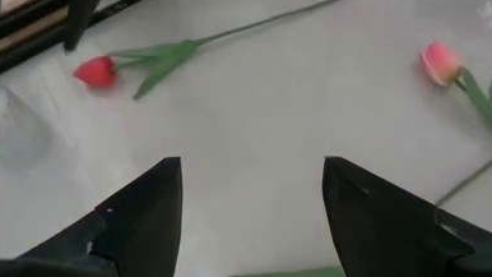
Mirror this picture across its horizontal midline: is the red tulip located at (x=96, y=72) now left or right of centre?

left

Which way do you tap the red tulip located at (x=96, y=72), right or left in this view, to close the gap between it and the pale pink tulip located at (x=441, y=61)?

right

